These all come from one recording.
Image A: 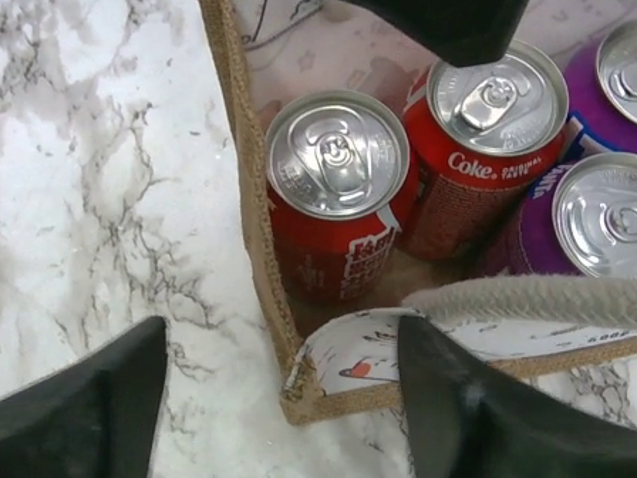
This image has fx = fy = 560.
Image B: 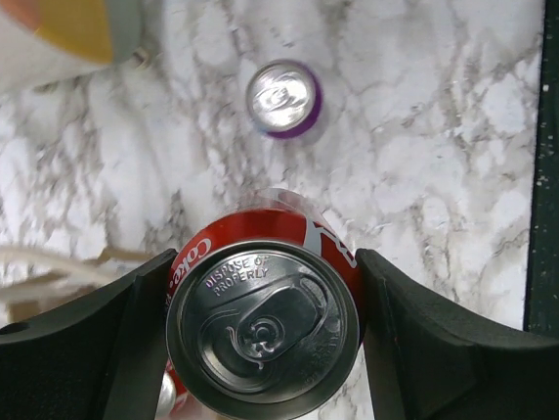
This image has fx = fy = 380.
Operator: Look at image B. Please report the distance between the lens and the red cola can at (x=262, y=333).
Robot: 10.6 centimetres
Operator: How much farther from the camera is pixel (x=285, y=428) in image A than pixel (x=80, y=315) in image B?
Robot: 19.7 centimetres
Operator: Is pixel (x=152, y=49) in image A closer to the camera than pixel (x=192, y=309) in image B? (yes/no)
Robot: no
